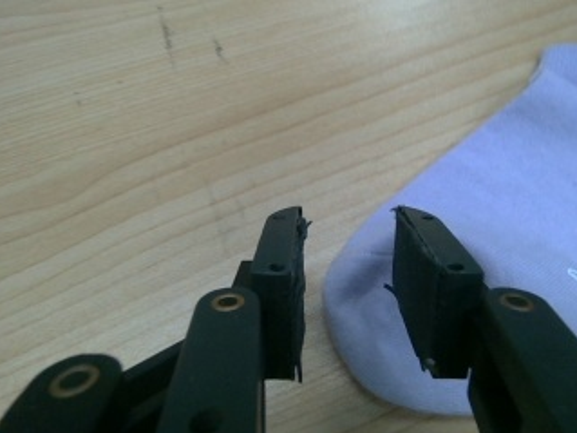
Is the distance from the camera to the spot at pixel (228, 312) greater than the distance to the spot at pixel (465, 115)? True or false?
False.
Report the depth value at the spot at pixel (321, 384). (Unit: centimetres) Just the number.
11.9
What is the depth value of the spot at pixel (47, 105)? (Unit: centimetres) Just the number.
17.1
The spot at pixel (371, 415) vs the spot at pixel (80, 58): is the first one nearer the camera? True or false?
True.
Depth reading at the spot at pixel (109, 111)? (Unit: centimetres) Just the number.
16.7
